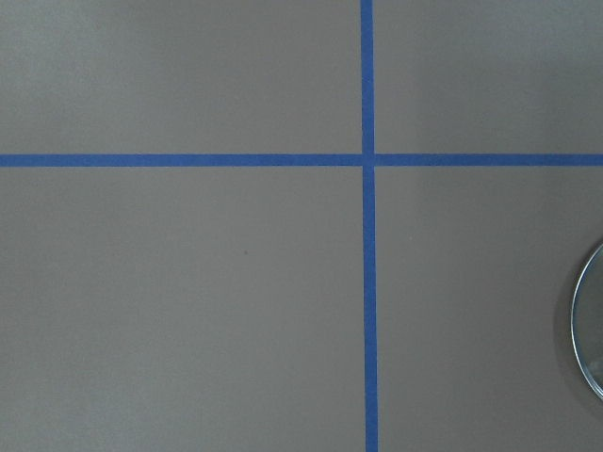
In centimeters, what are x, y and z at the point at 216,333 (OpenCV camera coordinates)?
(-6.9, 8.6, 35.6)

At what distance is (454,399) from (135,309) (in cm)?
27.1

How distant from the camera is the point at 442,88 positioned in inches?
14.30

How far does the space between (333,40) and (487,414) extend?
0.335m

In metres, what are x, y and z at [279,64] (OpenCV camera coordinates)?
(-0.018, -0.135, 0.360)

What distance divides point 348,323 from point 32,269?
260mm

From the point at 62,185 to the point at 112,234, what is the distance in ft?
0.187

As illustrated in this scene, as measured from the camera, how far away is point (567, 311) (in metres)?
0.363

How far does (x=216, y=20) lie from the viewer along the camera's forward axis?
1.181 ft

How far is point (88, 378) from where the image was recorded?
0.353m

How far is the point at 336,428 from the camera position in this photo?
35.7cm

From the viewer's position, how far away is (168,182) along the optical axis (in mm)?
357

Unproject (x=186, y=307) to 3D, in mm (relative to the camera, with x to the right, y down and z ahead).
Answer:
(-94, 65, 355)

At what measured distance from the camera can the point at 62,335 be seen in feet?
1.157

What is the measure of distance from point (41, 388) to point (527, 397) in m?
0.396

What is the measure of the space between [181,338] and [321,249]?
135mm

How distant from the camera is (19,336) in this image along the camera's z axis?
35.2 cm

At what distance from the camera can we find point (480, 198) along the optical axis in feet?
1.190
